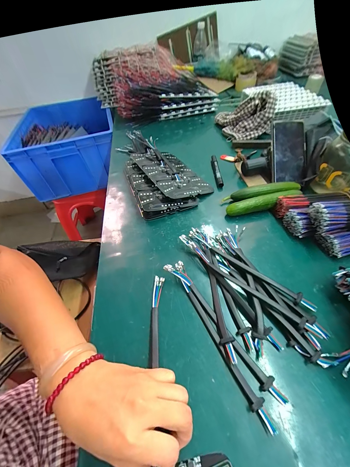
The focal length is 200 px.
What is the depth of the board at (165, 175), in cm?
51.9
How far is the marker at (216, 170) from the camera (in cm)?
52.7
